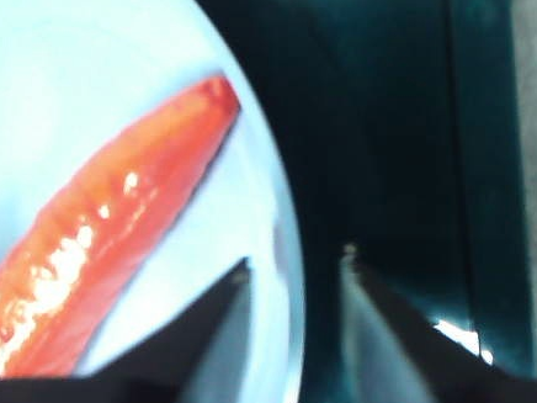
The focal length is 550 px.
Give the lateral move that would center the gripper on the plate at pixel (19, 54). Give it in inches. For the fingers to line up with the plate at pixel (19, 54), the hand should shift 4 inches to the left.
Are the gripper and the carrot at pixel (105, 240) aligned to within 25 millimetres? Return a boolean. False
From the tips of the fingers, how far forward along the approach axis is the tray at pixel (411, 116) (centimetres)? The remaining forward travel before the fingers are even with the tray at pixel (411, 116) is 2 centimetres.
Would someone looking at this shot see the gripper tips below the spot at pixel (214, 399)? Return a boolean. False.
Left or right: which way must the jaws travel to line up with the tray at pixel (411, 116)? With the gripper as reference, the tray at pixel (411, 116) sits to the right.
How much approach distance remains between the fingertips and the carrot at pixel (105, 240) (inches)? Depth-wise, along the approach, the carrot at pixel (105, 240) lies in front of the fingers by 1 inch.
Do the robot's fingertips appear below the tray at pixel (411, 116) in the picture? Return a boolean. True.
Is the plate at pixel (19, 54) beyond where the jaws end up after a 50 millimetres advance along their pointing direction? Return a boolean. True
